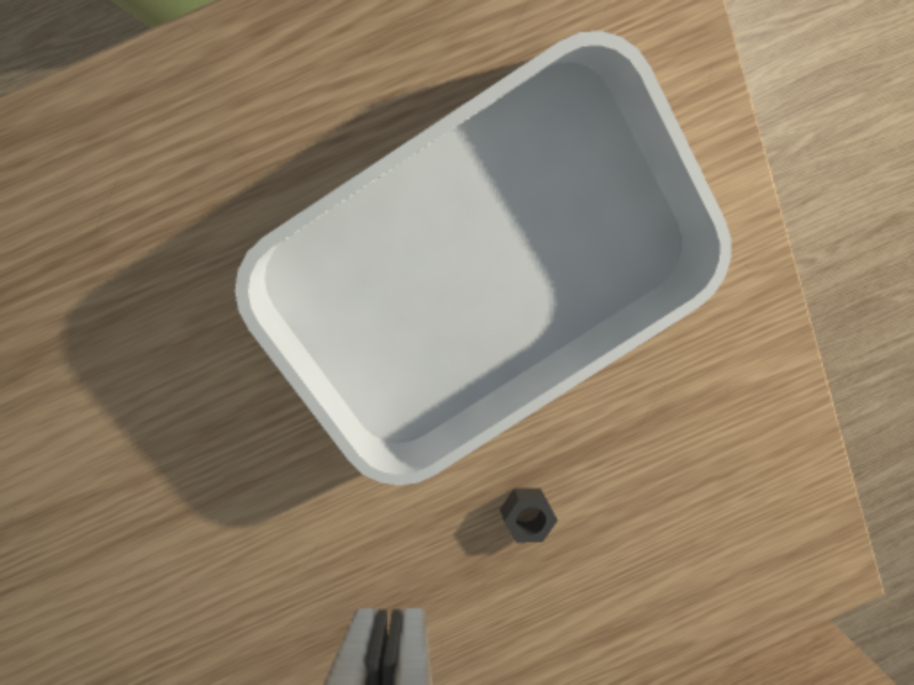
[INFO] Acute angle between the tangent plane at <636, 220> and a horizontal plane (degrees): 0
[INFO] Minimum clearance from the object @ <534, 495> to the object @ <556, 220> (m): 0.062
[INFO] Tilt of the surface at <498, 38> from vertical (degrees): 90
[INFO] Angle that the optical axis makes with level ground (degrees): 74
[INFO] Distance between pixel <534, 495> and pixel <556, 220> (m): 0.182
